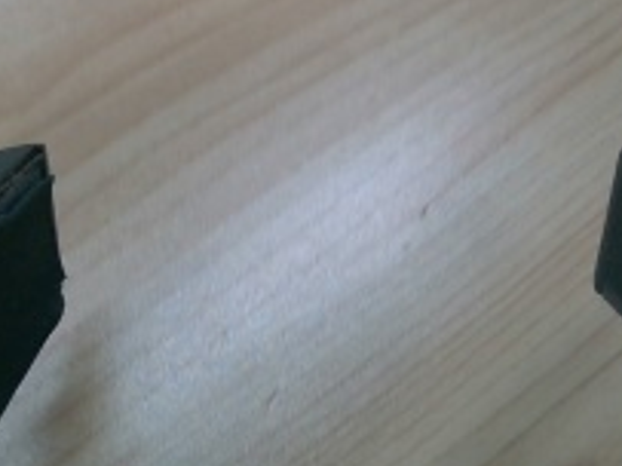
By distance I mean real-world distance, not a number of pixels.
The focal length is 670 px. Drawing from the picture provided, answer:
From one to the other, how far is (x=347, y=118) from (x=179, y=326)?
0.06 m

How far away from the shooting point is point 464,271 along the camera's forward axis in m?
0.13

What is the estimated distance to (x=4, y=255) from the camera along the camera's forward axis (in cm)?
8.3

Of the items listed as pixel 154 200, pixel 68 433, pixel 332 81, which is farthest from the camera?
pixel 332 81

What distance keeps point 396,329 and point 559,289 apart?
1.39 inches

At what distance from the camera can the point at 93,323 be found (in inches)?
4.69

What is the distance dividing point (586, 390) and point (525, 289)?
0.02 metres

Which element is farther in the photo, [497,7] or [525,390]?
[497,7]

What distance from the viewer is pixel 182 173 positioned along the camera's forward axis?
13.6 centimetres

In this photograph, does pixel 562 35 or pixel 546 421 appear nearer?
pixel 546 421

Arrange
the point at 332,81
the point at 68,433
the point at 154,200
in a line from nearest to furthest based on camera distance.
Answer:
the point at 68,433 → the point at 154,200 → the point at 332,81

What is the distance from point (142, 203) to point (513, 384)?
3.08 inches

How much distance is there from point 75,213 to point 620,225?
9.6 centimetres

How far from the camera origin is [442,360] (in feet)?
0.41

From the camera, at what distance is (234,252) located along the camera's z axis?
12.9 centimetres

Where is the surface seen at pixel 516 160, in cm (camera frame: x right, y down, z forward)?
(4.5, -1.6, 14.9)

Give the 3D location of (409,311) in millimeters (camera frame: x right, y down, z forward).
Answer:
(19, 15, 129)

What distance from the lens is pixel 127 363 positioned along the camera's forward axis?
11.7cm

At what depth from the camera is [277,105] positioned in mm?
147

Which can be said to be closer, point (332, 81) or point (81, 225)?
point (81, 225)

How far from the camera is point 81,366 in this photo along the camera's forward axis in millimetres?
115

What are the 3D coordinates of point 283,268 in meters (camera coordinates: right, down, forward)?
(-0.005, 0.007, 0.129)
